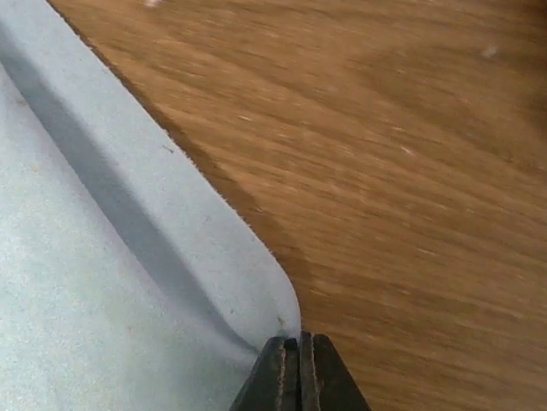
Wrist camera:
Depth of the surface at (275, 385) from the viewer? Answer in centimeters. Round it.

7 cm

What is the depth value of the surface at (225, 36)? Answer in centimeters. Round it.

10 cm

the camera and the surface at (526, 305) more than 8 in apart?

no

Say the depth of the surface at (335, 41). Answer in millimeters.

97 mm

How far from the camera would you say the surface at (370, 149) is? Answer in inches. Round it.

4 in

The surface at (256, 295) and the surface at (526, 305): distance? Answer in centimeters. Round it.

6 cm

